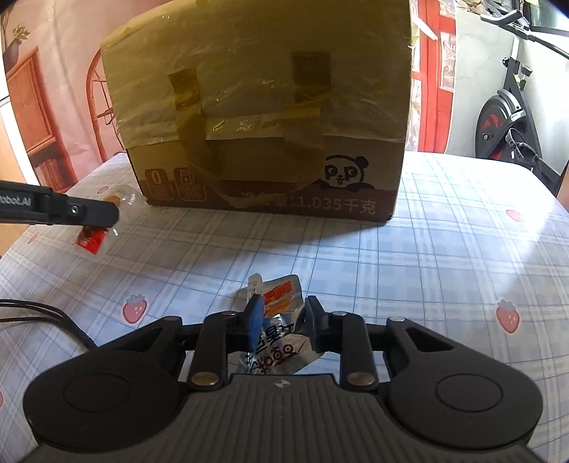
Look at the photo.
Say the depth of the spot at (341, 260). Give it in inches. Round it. ~8 inches
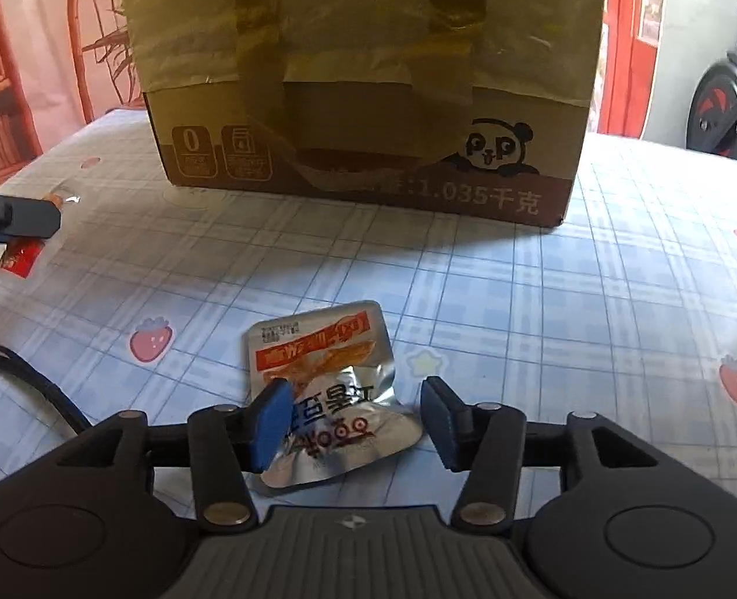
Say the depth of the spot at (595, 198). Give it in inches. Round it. ~11 inches
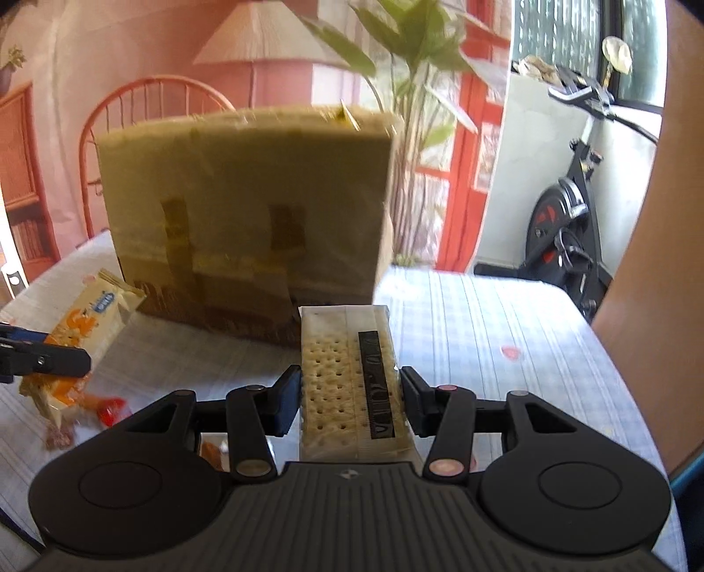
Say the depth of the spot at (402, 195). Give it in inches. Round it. ~24 inches
